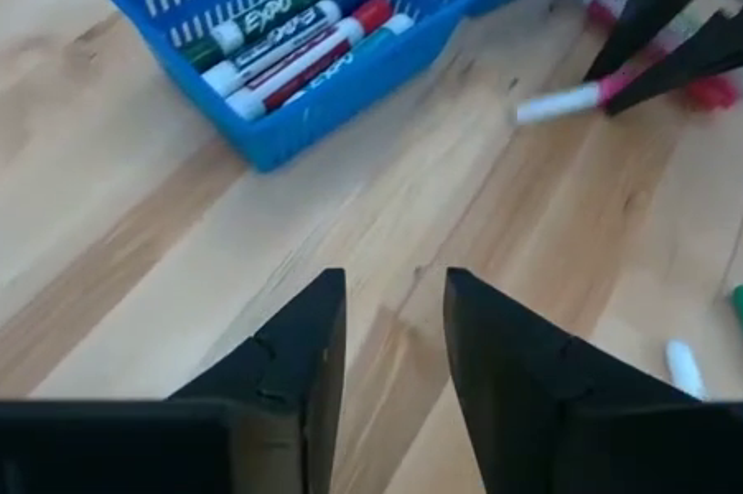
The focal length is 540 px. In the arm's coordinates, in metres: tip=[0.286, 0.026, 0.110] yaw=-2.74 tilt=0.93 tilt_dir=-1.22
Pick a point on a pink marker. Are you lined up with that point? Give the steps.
Pink marker: pixel (585, 97)
Spot straight below the gripper: (356, 420)
Gap right in the image ≈ 0.129 m
Gap up in the image ≈ 0.169 m
Image right, in the arm's axes = (cos(yaw), sin(yaw)) = (cos(-2.74), sin(-2.74)) = (-0.920, -0.391)
Image up, in the arm's axes = (-sin(yaw), cos(yaw)) = (0.391, -0.920)
Move = gap right · image right + gap up · image up = 0.129 · (-0.920, -0.391) + 0.169 · (0.391, -0.920) = (-0.053, -0.206) m
New position = tip + move = (0.286, 0.026) + (-0.053, -0.206) = (0.233, -0.180) m
Length of the move = √((-0.053)² + (-0.206)²) = 0.213 m
Lined up (within 0.02 m)? 0.213 ≥ 0.02, so no
